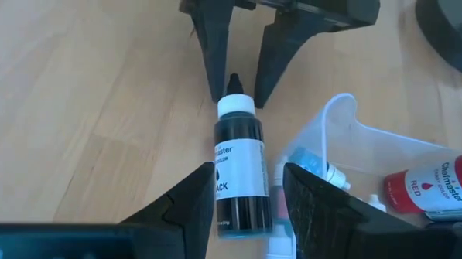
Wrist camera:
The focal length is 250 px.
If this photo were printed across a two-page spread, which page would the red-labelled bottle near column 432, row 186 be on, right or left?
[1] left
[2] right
[2] right
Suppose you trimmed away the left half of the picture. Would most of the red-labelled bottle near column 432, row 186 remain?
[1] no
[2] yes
[2] yes
